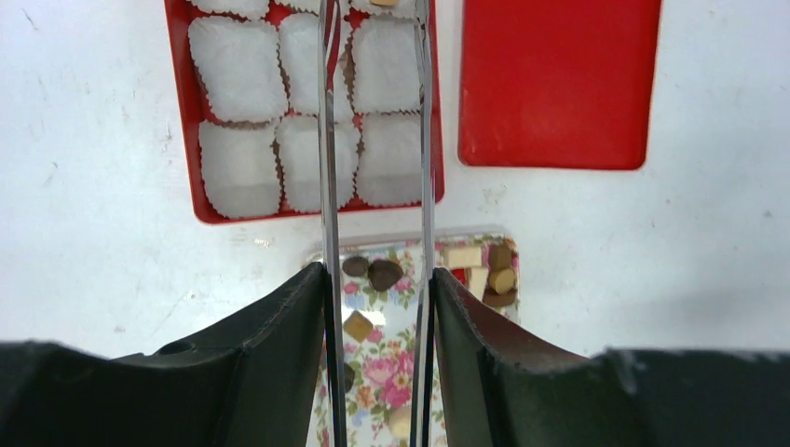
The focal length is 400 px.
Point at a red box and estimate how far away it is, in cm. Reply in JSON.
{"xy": [193, 100], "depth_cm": 32.0}
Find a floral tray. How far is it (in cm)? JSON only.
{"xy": [379, 356], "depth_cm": 40.5}
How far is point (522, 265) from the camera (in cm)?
41.9
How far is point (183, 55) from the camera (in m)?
0.311
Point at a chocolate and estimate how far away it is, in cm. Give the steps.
Position in the image: (385, 272)
Endpoints: (368, 275), (402, 275)
Span in pixels = 402 − 368 = 34 px
Actual span ≈ 3.4 cm
Depth = focal length × actual span ÷ span in pixels = 400 × 3.4 ÷ 34 = 40.0 cm
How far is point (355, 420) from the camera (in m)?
0.412
